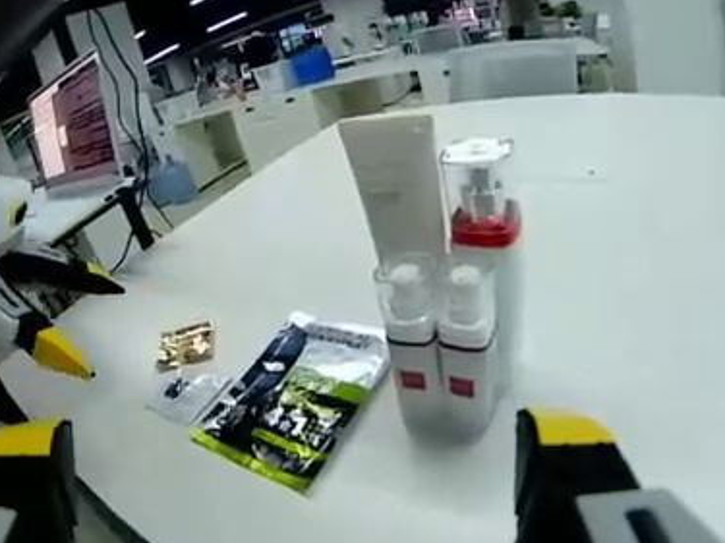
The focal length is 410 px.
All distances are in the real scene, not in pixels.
Measure the straight-line distance from the spot at <132, 422> to the spot at <443, 530>. Use a full sentence.
Answer:
In the real scene, the spot at <132, 422> and the spot at <443, 530> are separated by 0.270 m, point to point.
Of the spot at <167, 153> and the spot at <434, 395>, which is a longer way from the camera? Use a full sentence.
Answer:
Depth comparison of the spot at <167, 153> and the spot at <434, 395>: the farther is the spot at <167, 153>.
the spot at <625, 188> vs the spot at <207, 495>, which is further away
Use a full sentence.
Answer:
Of the spot at <625, 188> and the spot at <207, 495>, the one with the larger depth is the spot at <625, 188>.
